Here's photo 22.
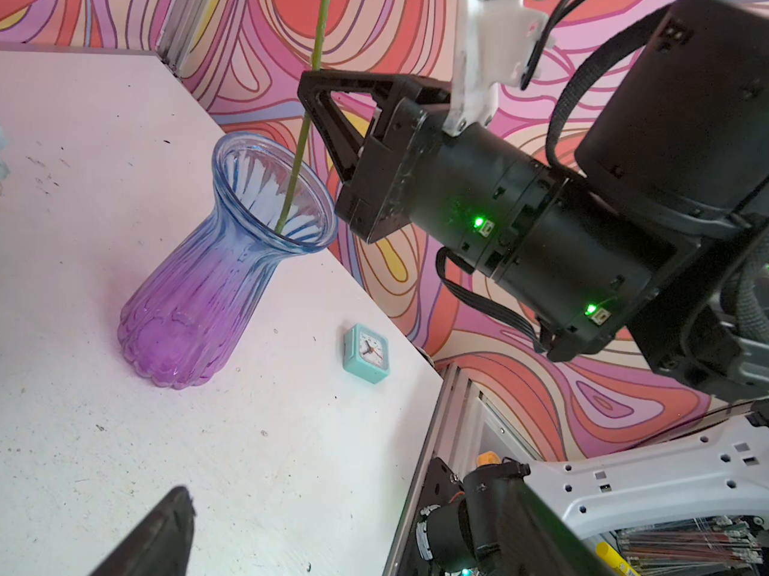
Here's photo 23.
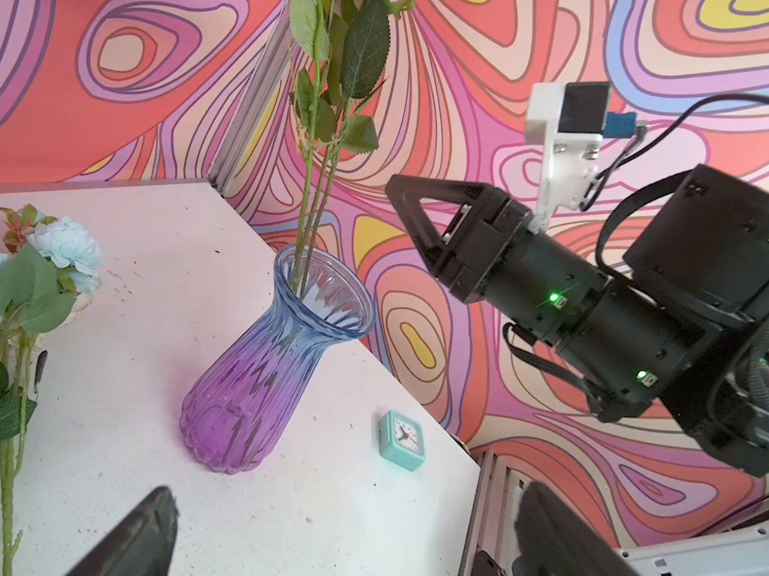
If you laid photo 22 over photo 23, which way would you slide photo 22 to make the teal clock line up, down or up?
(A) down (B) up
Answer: A
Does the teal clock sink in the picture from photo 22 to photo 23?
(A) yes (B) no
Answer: A
